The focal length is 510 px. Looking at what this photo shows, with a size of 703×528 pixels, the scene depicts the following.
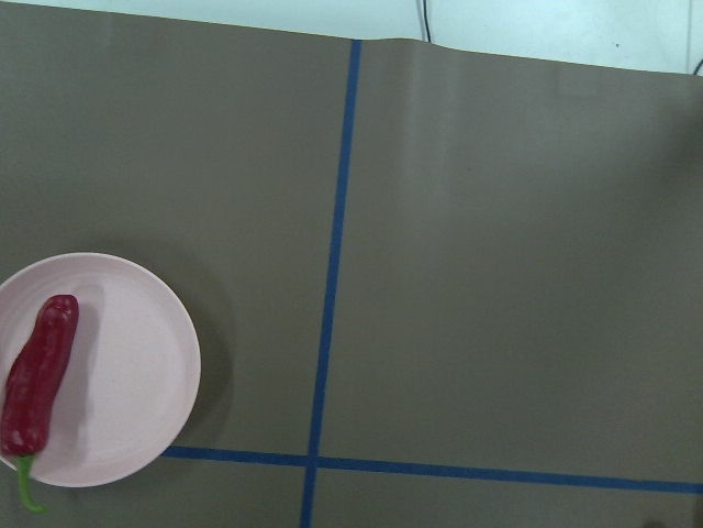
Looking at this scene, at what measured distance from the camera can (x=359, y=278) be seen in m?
0.478

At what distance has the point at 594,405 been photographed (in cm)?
48.2

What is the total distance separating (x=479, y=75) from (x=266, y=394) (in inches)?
14.35

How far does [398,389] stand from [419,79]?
0.296 m

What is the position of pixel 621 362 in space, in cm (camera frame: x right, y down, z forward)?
(25.7, 9.2, 48.5)

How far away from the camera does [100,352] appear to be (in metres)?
0.458

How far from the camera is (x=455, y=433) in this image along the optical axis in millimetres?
474

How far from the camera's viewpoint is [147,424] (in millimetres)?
454

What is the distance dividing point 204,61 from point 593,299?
0.434 metres

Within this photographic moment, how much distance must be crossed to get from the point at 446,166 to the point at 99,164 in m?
0.325

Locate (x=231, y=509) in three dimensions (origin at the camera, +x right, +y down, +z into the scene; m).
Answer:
(-0.108, 0.220, 0.459)

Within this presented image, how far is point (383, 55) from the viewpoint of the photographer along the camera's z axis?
491 mm

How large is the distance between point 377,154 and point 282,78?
0.115m

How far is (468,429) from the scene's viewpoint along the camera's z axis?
1.557ft

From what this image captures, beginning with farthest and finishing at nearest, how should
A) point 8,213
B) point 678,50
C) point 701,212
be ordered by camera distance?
point 678,50
point 701,212
point 8,213

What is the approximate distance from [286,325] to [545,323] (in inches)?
9.64

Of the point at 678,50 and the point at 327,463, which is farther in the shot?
the point at 678,50

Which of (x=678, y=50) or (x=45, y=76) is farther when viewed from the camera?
(x=678, y=50)

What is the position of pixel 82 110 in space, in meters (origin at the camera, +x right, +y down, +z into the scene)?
(-0.250, -0.145, 0.474)

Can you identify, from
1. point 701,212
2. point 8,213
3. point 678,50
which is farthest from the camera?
point 678,50

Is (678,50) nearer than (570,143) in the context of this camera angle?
No

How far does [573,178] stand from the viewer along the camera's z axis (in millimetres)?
493

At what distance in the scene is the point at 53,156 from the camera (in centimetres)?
47.0
